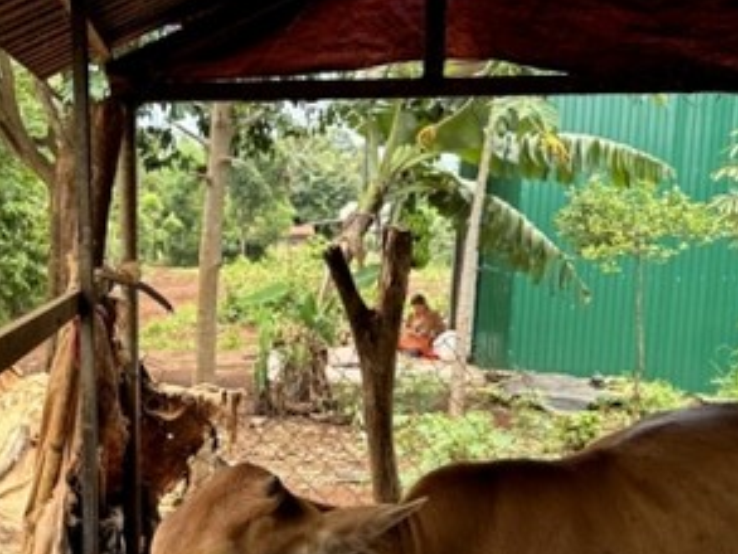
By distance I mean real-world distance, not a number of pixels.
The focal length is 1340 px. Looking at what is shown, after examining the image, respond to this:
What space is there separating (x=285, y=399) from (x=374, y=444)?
9291mm

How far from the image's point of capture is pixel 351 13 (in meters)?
6.42

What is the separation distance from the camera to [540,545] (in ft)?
16.0

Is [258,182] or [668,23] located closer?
[668,23]

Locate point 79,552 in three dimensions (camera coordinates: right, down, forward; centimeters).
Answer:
(-111, 106, 502)

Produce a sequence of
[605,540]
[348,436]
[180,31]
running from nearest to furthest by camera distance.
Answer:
[605,540]
[180,31]
[348,436]

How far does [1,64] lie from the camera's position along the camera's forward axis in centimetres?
1414

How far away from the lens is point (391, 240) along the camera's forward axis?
5993 mm

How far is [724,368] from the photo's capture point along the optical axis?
60.3 ft

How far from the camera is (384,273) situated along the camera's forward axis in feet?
20.3

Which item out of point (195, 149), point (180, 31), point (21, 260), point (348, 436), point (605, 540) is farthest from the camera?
point (195, 149)

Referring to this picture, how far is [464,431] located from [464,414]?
5.61 feet

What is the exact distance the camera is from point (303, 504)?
4.42 metres

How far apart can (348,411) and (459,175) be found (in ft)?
11.4

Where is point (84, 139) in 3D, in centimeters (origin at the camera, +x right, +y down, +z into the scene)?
(-106, -52, 499)

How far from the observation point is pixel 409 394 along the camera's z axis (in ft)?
54.0

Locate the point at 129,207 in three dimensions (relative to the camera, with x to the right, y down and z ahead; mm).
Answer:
(-1107, -326, 6211)

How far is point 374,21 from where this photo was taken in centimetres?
651

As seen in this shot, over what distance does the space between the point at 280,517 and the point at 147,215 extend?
22.5 m

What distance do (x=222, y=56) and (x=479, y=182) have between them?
8818mm

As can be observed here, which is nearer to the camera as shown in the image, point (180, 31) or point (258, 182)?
point (180, 31)

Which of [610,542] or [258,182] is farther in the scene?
[258,182]

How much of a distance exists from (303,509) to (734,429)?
256 cm
